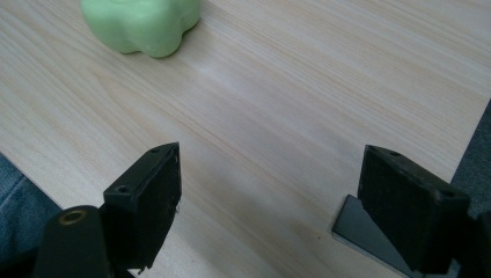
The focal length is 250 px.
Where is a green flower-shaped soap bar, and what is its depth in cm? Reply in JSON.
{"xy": [136, 26], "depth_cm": 13.0}
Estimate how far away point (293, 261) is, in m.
0.122
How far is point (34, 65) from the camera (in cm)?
16.1
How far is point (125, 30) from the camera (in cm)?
13.5
